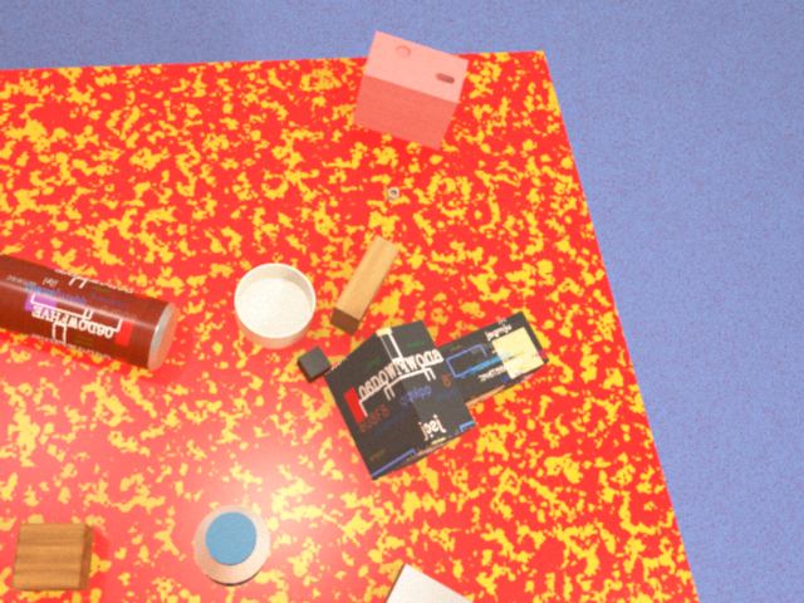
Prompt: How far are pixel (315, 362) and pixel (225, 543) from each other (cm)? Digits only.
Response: 18.0

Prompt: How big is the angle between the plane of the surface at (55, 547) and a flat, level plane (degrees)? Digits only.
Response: 0

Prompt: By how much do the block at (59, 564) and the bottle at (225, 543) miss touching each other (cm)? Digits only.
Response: 7.3

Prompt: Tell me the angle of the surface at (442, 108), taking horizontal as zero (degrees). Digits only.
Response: 90

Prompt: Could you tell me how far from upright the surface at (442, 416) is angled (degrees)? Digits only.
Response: 62

